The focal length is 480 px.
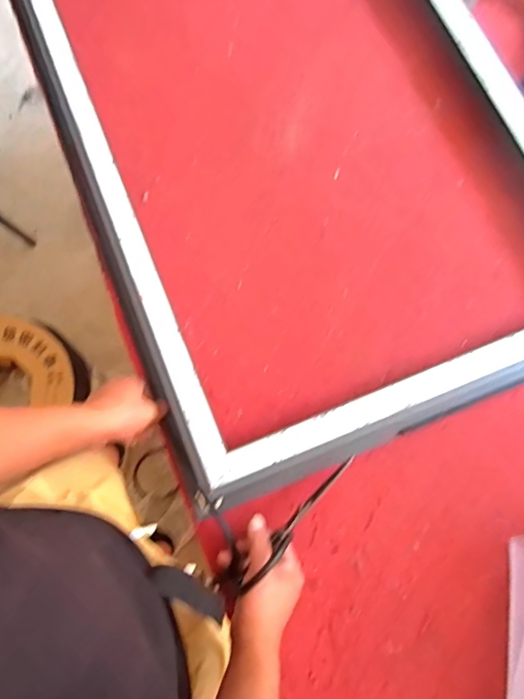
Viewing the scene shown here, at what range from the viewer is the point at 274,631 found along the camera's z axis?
0.550 metres

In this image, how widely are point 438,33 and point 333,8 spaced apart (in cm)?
19.2

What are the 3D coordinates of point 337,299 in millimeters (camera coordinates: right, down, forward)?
(114, -77, 745)

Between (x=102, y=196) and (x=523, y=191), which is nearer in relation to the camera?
(x=102, y=196)

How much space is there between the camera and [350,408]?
2.112 feet

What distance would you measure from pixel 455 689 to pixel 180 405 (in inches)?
19.77

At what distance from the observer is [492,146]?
791mm

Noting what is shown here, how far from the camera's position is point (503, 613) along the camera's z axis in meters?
0.648

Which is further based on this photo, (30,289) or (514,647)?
(30,289)

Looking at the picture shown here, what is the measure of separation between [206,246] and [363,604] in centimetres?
55.8

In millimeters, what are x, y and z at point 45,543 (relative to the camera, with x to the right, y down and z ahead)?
(-164, 146, 351)

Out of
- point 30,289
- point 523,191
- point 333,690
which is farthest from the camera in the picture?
point 30,289

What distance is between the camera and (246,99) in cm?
80.8

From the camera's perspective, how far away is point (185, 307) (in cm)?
72.4

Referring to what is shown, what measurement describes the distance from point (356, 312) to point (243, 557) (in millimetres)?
386

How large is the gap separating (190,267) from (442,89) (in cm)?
52.6

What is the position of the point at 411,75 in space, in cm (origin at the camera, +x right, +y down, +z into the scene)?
(25.3, -47.0, 82.5)

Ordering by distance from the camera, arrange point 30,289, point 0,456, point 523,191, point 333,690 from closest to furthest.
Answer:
1. point 0,456
2. point 333,690
3. point 523,191
4. point 30,289

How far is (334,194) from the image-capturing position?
787mm

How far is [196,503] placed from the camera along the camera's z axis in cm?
65.9

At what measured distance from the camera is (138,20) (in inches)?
32.27

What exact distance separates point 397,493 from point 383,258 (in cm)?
35.6

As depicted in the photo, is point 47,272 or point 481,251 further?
point 47,272
